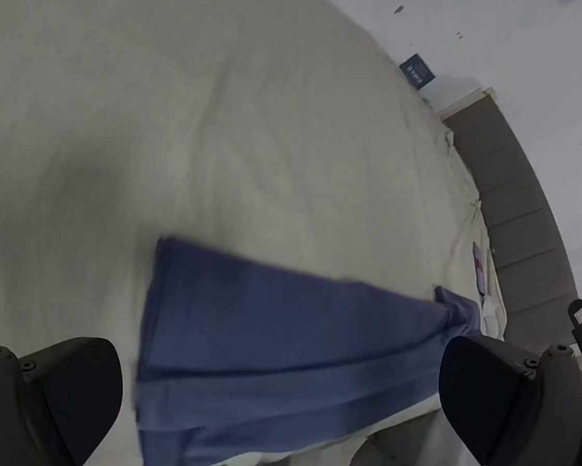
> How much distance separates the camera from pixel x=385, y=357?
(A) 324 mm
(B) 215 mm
(A) 324 mm
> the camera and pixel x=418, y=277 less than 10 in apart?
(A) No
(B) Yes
(A) No
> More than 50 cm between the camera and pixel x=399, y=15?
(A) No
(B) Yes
(B) Yes
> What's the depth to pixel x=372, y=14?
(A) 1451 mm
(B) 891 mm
(B) 891 mm
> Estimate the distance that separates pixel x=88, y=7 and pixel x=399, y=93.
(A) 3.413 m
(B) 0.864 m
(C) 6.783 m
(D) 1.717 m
(B) 0.864 m
